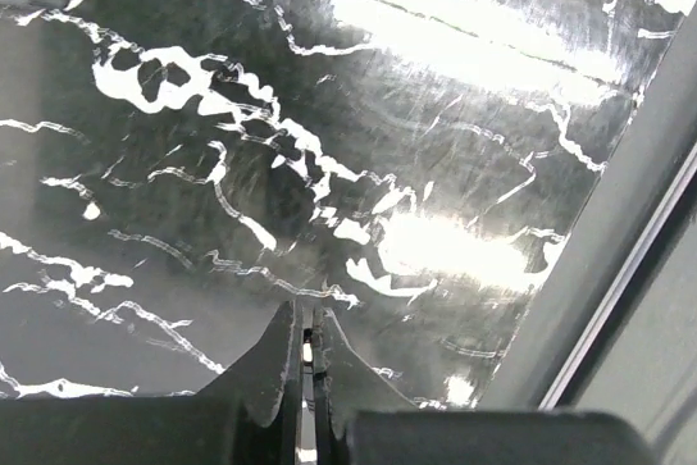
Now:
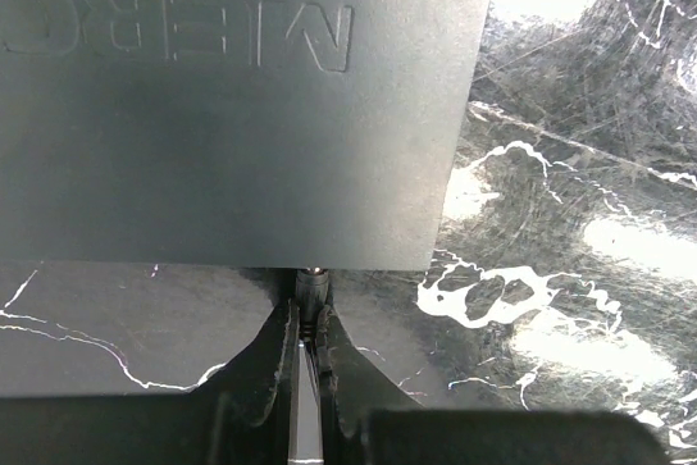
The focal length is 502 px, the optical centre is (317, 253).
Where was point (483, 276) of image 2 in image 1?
[143, 57]
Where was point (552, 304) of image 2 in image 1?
[212, 87]
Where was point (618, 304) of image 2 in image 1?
[271, 90]
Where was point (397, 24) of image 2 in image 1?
out of view
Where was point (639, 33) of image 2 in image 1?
out of view
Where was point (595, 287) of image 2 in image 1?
[243, 71]
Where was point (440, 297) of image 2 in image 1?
[116, 77]
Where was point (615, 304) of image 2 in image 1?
[268, 90]
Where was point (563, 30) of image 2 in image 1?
out of view
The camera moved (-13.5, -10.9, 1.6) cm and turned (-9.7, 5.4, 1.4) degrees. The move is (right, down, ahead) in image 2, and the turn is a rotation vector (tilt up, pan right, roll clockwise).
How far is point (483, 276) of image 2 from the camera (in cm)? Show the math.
In image 1: (143, 57)
Lens distortion: small
Corrected for the turn = (143, 57) rotated by (9.7, -5.4, -1.4) degrees = (63, -54)
Shift in x = 63 - 483 = -420 px
Pixels from centre = 63 - 317 = -254 px
Depth = (focal length × move right - pixels from centre × move ahead) / shift = (502 × (-13.5) - (-254) × 1.6) / (-420) = (-6777 - (-406.4)) / (-420) = -6370.6 / (-420) = 15.2 cm
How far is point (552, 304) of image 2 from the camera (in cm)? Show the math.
In image 1: (212, 87)
Lens distortion: small
Corrected for the turn = (212, 87) rotated by (9.7, -5.4, -1.4) degrees = (146, -16)
Shift in x = 146 - 552 = -406 px
Pixels from centre = 146 - 317 = -171 px
Depth = (focal length × move right - pixels from centre × move ahead) / shift = (502 × (-13.5) - (-171) × 1.6) / (-406) = (-6777 - (-273.6)) / (-406) = -6503.4 / (-406) = 16.0 cm
